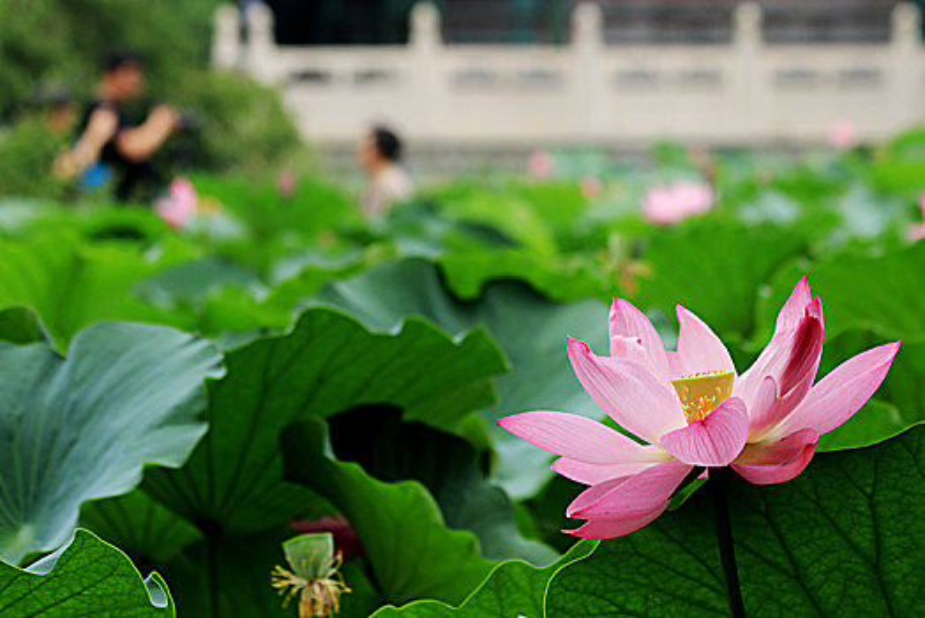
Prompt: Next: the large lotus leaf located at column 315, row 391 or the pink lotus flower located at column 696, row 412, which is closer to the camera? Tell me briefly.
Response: Going with the pink lotus flower.

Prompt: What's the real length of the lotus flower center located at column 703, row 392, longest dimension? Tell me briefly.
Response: About 1.3 inches.

